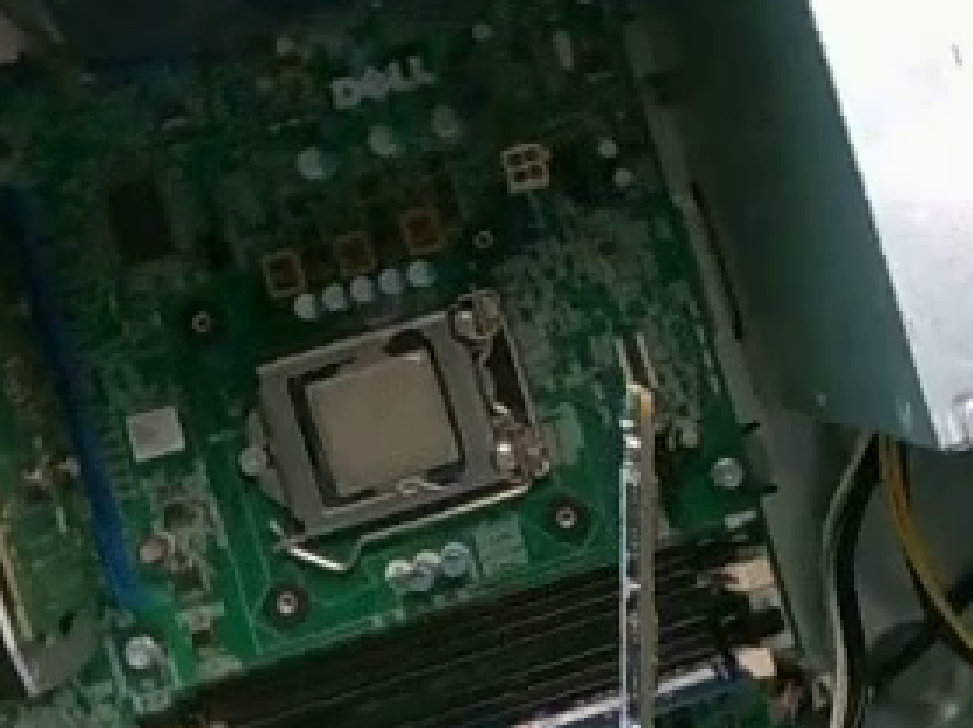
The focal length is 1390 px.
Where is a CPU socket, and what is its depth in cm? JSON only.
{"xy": [390, 425], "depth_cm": 35.2}
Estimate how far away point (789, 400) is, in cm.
33.2
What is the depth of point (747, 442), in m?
0.371
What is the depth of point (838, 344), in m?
0.267
